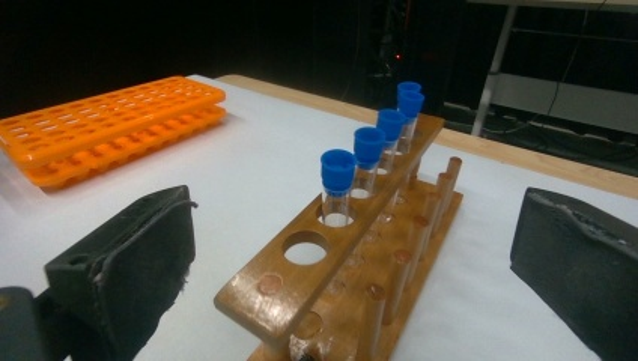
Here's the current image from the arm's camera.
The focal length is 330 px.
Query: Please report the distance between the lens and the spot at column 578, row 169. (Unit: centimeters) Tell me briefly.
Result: 41.7 cm.
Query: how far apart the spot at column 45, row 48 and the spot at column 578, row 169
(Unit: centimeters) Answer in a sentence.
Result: It comes to 128.2 cm.
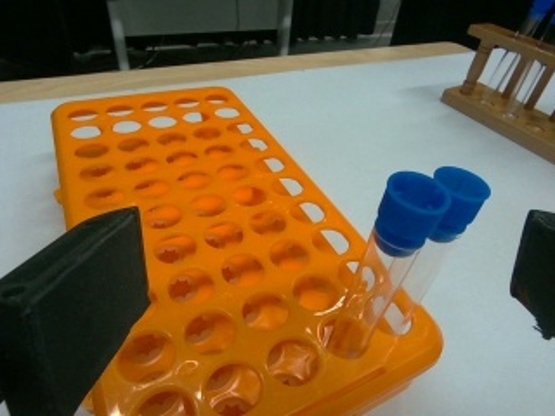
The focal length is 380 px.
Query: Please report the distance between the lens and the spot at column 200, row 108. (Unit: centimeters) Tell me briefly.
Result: 26.9 cm.
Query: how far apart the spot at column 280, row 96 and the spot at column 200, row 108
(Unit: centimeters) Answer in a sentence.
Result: It comes to 15.5 cm.
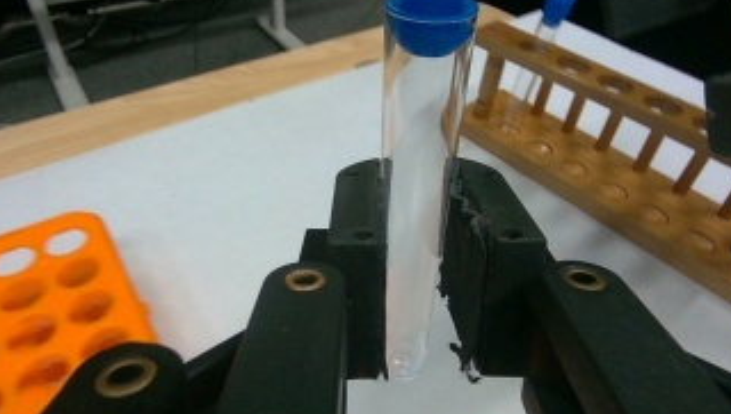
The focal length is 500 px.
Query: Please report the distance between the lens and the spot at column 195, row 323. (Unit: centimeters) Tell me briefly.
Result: 26.3 cm.
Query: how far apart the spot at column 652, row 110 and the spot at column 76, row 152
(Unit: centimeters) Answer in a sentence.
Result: It comes to 40.8 cm.
